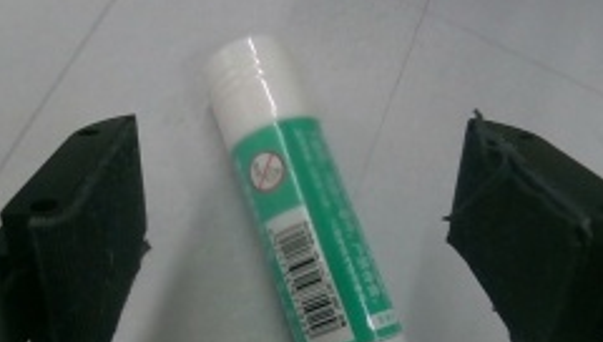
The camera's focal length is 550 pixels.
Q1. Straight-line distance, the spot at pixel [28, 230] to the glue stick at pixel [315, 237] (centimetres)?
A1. Straight line: 6.8 centimetres.

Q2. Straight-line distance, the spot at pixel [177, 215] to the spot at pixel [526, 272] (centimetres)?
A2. Straight line: 8.9 centimetres.

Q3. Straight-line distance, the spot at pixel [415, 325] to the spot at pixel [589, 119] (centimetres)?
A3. Straight line: 9.7 centimetres.

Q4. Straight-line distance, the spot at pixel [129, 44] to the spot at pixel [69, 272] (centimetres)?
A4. Straight line: 10.6 centimetres.

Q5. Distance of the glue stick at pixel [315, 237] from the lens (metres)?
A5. It's roughly 0.124 metres from the lens.

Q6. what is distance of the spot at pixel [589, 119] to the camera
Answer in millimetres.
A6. It's 190 millimetres away.

